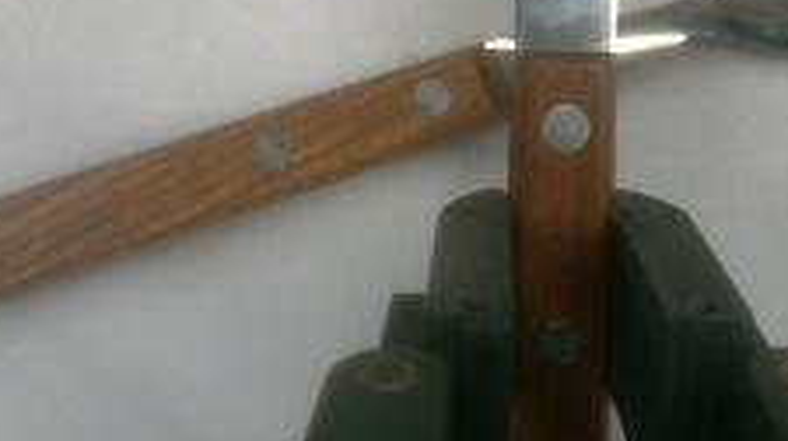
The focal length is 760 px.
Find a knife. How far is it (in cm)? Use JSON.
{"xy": [576, 103], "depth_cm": 8.8}
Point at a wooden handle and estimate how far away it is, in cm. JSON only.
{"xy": [12, 243], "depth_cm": 12.1}
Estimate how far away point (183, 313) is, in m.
0.134
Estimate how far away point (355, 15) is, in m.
0.134
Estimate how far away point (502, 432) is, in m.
0.071
